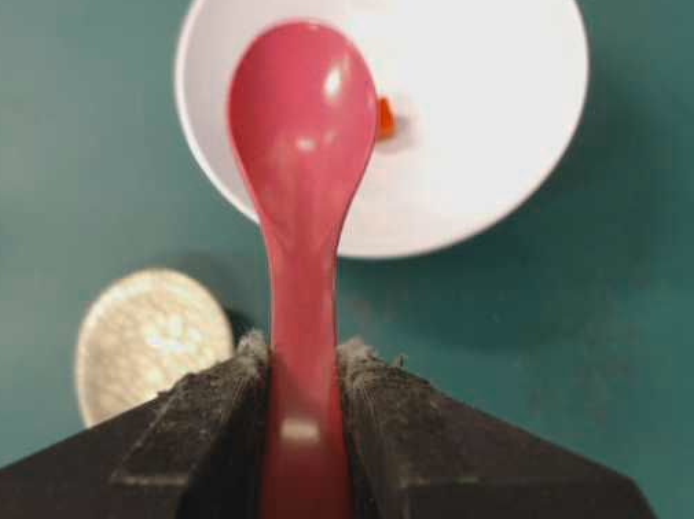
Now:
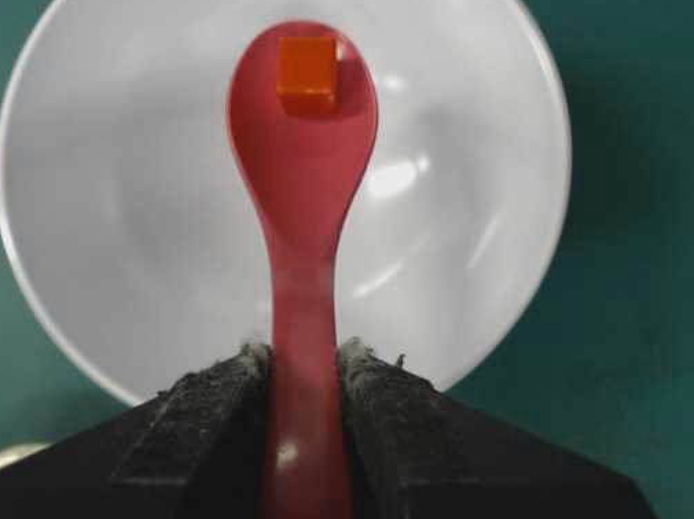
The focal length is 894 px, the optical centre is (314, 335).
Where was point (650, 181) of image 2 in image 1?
[639, 147]
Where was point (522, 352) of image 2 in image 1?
[530, 261]
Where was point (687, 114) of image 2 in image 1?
[671, 102]
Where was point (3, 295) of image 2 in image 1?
[141, 184]
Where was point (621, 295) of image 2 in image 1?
[609, 227]
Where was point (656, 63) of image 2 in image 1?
[650, 64]
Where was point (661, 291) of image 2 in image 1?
[640, 227]
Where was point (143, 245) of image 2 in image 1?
hidden
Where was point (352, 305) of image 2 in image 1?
[406, 207]
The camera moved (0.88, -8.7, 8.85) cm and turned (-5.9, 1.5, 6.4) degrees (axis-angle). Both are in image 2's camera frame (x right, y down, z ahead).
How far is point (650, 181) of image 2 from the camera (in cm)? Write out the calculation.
Match in image 1: (639, 147)
Lens distortion: small
With the camera's turn undone = (639, 147) rotated by (5.9, -1.5, -6.4) degrees = (593, 16)
Parallax in y = 16 - 181 = -165 px
Pixels from centre = 16 - 335 = -319 px
Depth = (focal length * move down - pixels from centre * move ahead) / parallax = (894 * (-8.7) - (-319) * 8.85) / (-165) = (-7777.8 - (-2823.15)) / (-165) = -4954.65 / (-165) = 30.0 cm
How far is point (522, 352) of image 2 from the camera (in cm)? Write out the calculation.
Match in image 1: (530, 261)
Lens distortion: small
With the camera's turn undone = (530, 261) rotated by (5.9, -1.5, -6.4) degrees = (494, 145)
Parallax in y = 145 - 352 = -207 px
Pixels from centre = 145 - 335 = -190 px
Depth = (focal length * move down - pixels from centre * move ahead) / parallax = (894 * (-8.7) - (-190) * 8.85) / (-207) = (-7777.8 - (-1681.5)) / (-207) = -6096.3 / (-207) = 29.5 cm
